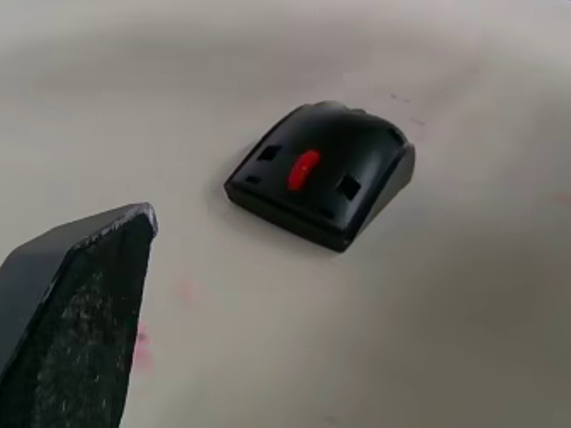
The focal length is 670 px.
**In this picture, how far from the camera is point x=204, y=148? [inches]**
12 in

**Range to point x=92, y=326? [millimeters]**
79 mm

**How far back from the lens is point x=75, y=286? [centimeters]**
7 cm

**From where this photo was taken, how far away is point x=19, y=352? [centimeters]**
6 cm

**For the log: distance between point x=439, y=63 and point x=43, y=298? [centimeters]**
43 cm

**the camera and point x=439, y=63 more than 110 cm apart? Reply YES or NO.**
NO

